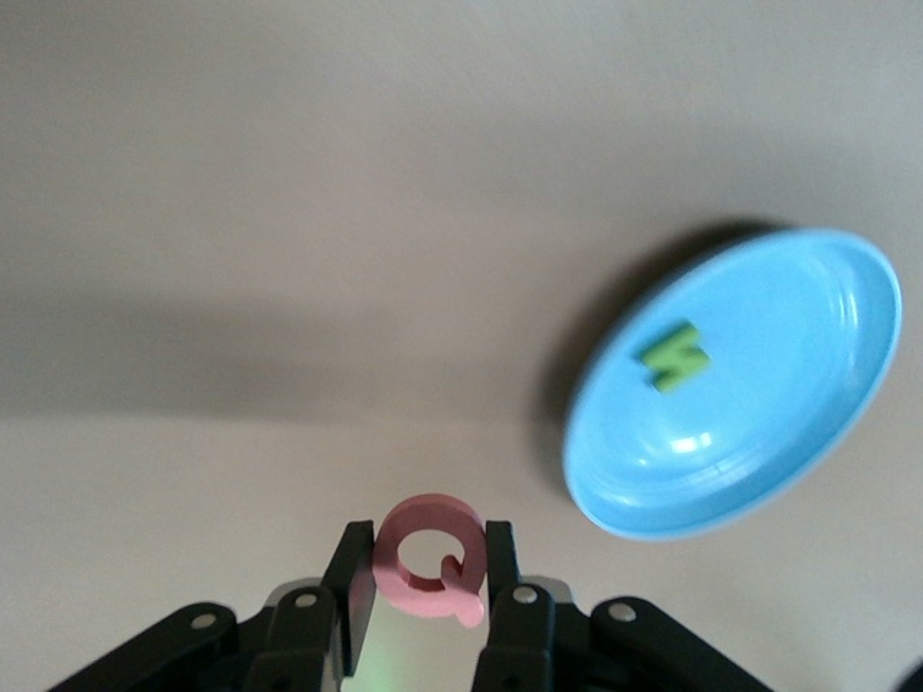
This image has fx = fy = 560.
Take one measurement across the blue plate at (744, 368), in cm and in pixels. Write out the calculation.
Physical span ≈ 19.3 cm
Edges: (575, 499), (889, 264)
Span in pixels = √((889 − 575)² + (499 − 264)²) = 392 px
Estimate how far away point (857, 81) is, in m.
0.24
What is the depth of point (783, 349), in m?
0.31
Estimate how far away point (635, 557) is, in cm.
38.9
